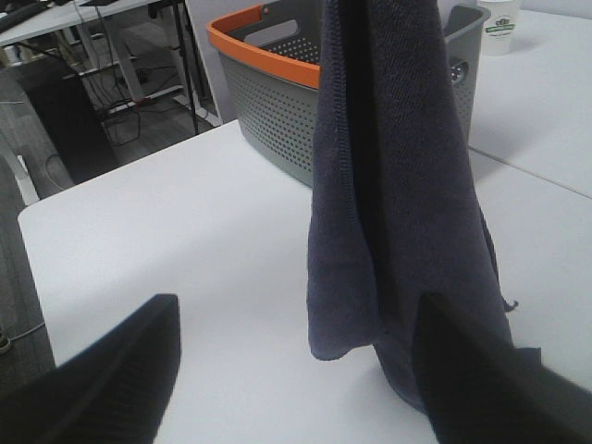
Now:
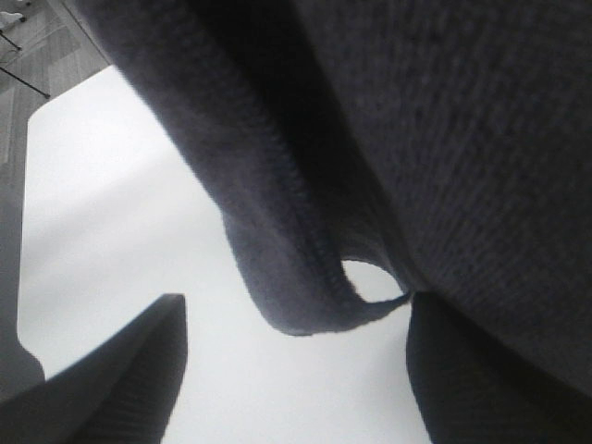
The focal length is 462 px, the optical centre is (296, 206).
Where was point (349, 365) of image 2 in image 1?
[330, 378]
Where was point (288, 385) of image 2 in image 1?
[297, 392]
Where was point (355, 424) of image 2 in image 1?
[339, 404]
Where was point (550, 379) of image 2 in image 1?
on the gripper
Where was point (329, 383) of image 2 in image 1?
[321, 388]
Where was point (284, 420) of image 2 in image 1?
[299, 409]
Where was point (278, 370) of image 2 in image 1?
[290, 385]
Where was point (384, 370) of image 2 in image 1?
[349, 378]
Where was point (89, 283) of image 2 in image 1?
hidden
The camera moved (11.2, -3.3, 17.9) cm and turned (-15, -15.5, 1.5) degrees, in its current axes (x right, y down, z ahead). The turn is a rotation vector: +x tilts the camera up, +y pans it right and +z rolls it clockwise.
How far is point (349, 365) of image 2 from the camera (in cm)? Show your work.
Same point in image 1: (330, 378)
Lens distortion: small
Corrected for the turn = (330, 378) rotated by (15, 15.5, -1.5) degrees = (459, 253)
Parallax in y = 253 - 365 = -112 px
Pixels from centre = 253 - 206 = 47 px
Depth = (focal length * move down - pixels from centre * move ahead) / parallax = (462 * (-3.3) - 47 * 17.9) / (-112) = (-1524.6 - 841.3) / (-112) = -2365.9 / (-112) = 21.1 cm
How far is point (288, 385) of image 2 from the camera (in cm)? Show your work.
Same point in image 1: (297, 392)
Lens distortion: small
Corrected for the turn = (297, 392) rotated by (15, 15.5, -1.5) degrees = (425, 264)
Parallax in x = 425 - 288 = 137 px
Pixels from centre = 425 - 296 = 129 px
Depth = (focal length * move right - pixels from centre * move ahead) / parallax = (462 * 11.2 - 129 * 17.9) / 137 = (5174.4 - 2309.1) / 137 = 2865.3 / 137 = 20.9 cm
